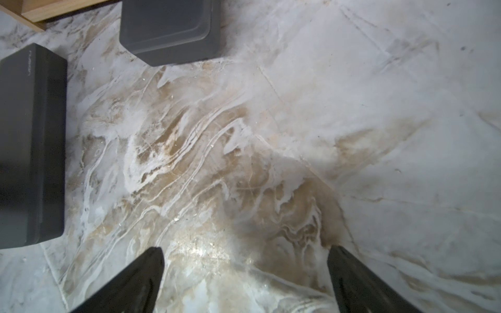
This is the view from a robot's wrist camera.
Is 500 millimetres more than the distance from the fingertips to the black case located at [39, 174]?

yep

